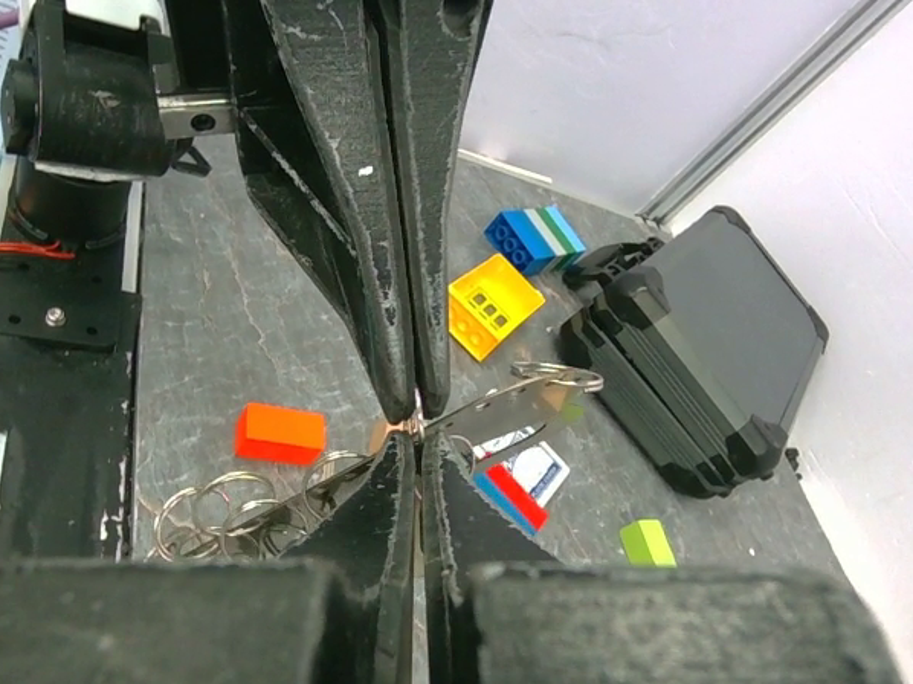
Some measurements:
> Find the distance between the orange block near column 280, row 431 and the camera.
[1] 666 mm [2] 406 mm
[2]
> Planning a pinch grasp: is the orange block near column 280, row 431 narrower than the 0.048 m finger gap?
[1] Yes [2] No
[1]
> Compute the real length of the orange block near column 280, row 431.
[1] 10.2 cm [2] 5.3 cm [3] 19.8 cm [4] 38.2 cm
[2]
